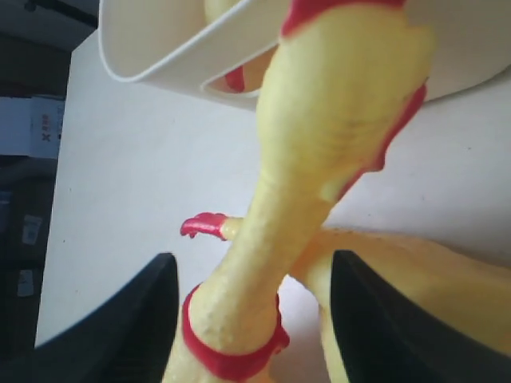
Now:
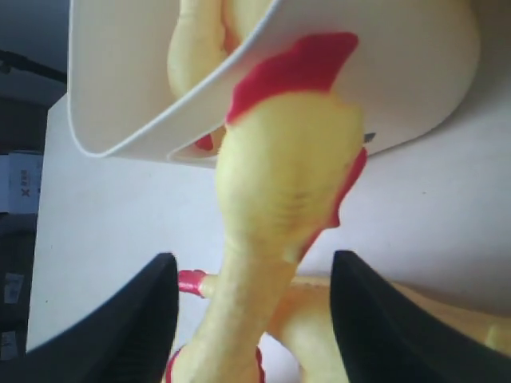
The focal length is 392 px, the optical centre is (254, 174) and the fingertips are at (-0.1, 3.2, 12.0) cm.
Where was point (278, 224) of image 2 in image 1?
[323, 156]
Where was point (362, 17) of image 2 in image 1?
out of view
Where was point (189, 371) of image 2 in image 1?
[208, 305]
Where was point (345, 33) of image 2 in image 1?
out of view
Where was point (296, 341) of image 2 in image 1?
[320, 283]
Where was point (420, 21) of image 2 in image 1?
out of view
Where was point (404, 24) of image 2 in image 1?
out of view
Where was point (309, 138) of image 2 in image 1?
[372, 58]
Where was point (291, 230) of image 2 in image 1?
[336, 164]
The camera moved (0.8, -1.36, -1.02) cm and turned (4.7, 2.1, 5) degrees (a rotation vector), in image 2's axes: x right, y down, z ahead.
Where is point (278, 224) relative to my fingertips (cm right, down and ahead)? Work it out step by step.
In image 1: (323, 156)
Lens distortion: small
Corrected for the turn = (323, 156) rotated by (-4.7, -2.1, -5) degrees = (308, 183)
Disparity in y = 183 - 224 = -41 px
Pixels from centre = 183 - 174 = 9 px
Depth = (focal length * move down - pixels from centre * move ahead) / disparity = (392 * (-1.36) - 9 * (-1.02)) / (-41) = (-533.12 - (-9.18)) / (-41) = -523.94 / (-41) = 12.8 cm
Right of the camera = (x - centre x) * depth / focal length = (278 - 254) * 12.8 / 392 = 0.8 cm
Down from the camera = (y - centre y) * depth / focal length = (224 - 174) * 12.8 / 392 = 1.6 cm
From the fingertips = (right, down, depth) - fingertips = (0.8, 1.6, 12.8) - (-0.1, 3.2, 12.0) = (0.9, -1.6, 0.8) cm
Between the fingers? maybe
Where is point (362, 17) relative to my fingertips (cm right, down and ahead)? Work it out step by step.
In image 1: out of view, so can't triangulate
Estimated depth ≈ 13.0 cm
Right of the camera = (x - centre x) * depth / focal length = (362 - 254) * 13.0 / 392 = 3.6 cm
Down from the camera = (y - centre y) * depth / focal length = (17 - 174) * 13.0 / 392 = -5.2 cm
From the fingertips = (right, down, depth) - fingertips = (3.6, -5.2, 13.0) - (-0.1, 3.2, 12.0) = (3.7, -8.4, 1.0) cm
Between the fingers? no
